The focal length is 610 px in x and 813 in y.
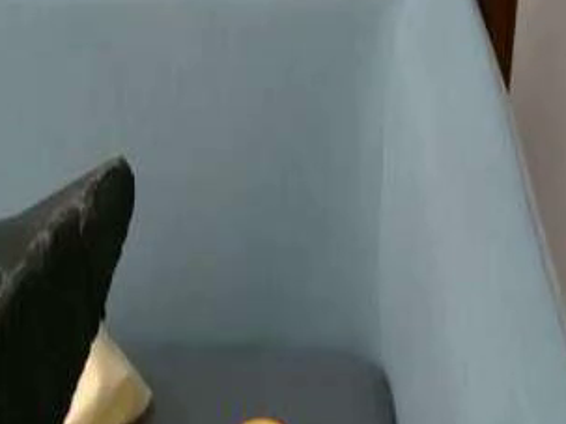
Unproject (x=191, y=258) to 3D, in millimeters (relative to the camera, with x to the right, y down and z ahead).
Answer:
(-112, 42, 770)

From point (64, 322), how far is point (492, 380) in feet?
1.07

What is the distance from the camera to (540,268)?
15.66 inches

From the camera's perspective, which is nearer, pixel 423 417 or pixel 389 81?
pixel 423 417

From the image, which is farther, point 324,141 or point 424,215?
point 324,141

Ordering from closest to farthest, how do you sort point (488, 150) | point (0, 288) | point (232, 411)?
point (0, 288)
point (488, 150)
point (232, 411)

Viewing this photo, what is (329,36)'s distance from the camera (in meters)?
0.70

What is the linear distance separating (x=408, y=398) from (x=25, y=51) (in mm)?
518

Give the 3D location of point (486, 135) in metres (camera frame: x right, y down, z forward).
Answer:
(0.170, -0.048, 0.495)

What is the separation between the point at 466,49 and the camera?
59.1 centimetres

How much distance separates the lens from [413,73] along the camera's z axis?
2.033 ft

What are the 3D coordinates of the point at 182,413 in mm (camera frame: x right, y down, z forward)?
(-106, 160, 667)

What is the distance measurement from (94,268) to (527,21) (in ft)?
2.69

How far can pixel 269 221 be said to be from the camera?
753 mm

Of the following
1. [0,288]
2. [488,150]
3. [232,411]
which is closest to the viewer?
[0,288]

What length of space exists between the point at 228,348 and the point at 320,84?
27.9cm

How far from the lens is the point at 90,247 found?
106 mm

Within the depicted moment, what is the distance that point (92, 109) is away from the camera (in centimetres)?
73.2

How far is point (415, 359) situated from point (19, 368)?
48.9 centimetres

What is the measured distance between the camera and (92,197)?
10.8cm

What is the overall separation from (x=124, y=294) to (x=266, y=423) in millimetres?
253

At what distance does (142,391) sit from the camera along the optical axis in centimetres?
64.3
